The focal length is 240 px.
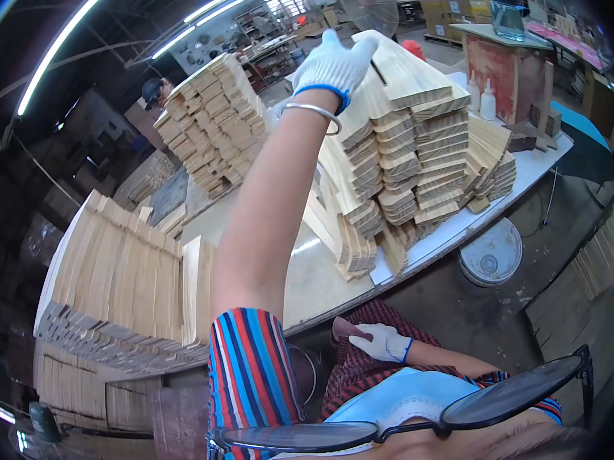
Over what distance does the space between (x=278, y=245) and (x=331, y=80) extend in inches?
6.84

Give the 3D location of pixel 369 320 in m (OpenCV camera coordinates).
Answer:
(0.160, 0.229, 0.554)

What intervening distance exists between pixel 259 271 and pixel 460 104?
28.9 centimetres

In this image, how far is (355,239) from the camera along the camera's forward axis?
0.468m

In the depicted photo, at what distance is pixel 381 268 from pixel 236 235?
1.239 ft

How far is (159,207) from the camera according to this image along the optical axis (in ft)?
3.859

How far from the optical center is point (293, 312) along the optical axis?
20.95 inches

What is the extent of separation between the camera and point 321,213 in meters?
0.608

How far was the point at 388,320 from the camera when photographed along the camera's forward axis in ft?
1.727

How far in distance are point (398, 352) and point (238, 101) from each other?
0.850 meters

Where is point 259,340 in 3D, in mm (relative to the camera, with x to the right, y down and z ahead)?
(-37, 87, 169)

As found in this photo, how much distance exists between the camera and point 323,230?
575 millimetres

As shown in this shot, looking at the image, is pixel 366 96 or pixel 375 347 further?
pixel 375 347

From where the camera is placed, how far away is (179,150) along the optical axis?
74.5cm

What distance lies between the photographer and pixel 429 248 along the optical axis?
46.8 centimetres

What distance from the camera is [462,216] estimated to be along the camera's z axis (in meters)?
0.458

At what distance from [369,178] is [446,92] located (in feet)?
0.556

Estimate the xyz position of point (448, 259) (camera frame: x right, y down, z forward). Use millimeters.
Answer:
(719, 151, 1038)

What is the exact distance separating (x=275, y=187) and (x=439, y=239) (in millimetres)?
420
